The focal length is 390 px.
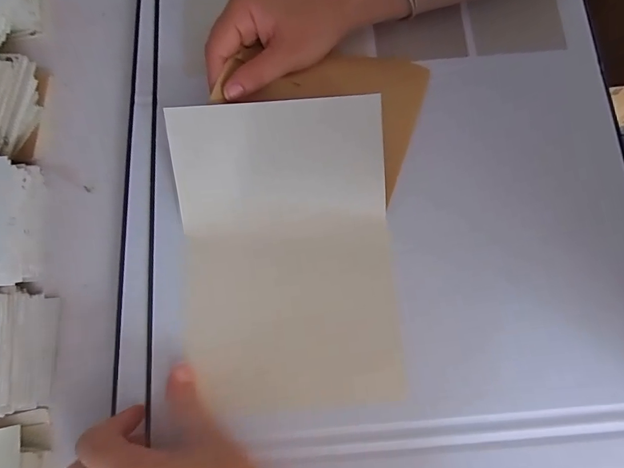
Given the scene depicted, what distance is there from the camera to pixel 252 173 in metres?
0.312

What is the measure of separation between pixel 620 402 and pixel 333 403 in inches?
8.18

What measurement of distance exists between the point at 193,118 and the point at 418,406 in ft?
0.873

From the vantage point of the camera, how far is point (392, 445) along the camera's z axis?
27.6 cm

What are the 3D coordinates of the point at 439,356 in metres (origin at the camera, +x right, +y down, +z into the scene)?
(0.097, 0.093, 0.294)

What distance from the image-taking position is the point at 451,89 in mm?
334

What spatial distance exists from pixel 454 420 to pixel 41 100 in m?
0.423

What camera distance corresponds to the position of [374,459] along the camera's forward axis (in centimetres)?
27.5

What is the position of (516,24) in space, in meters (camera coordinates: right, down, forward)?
(0.178, -0.182, 0.334)

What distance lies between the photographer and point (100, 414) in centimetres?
30.8

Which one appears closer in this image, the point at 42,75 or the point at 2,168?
the point at 2,168

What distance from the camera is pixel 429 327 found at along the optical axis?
0.991 ft

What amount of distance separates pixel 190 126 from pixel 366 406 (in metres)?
0.242

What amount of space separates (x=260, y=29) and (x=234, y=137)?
0.259 feet

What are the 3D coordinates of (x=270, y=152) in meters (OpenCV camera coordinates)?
(-0.031, -0.063, 0.306)

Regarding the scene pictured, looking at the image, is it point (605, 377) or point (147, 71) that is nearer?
point (605, 377)

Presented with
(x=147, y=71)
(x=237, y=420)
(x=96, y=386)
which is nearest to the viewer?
(x=237, y=420)

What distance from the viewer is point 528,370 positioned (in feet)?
0.944

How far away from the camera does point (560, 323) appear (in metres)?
0.299

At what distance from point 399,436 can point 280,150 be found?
228mm

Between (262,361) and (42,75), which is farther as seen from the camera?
(42,75)

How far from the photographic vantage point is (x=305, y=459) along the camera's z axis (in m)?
0.275

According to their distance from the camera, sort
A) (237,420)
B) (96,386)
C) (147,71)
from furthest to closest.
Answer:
(147,71) > (96,386) > (237,420)
